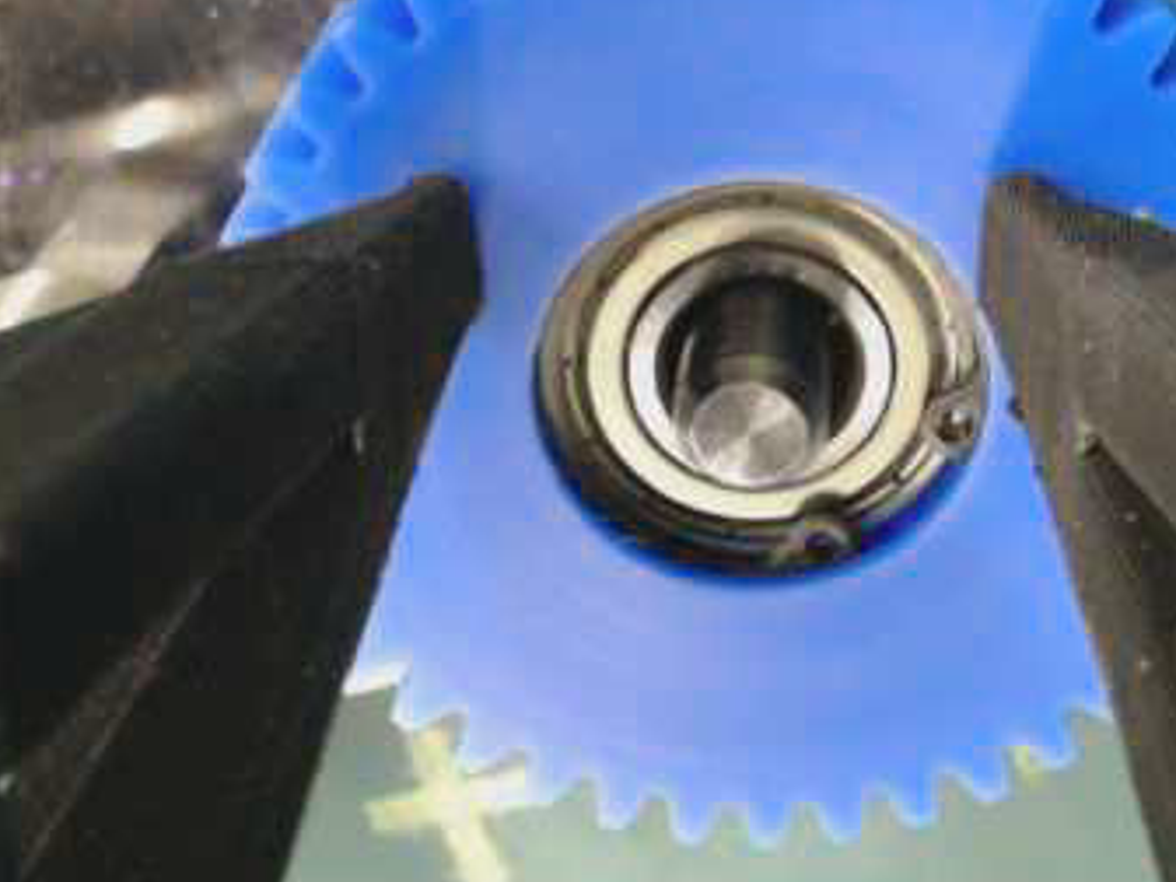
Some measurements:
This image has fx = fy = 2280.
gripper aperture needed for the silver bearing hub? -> 3.3 cm.
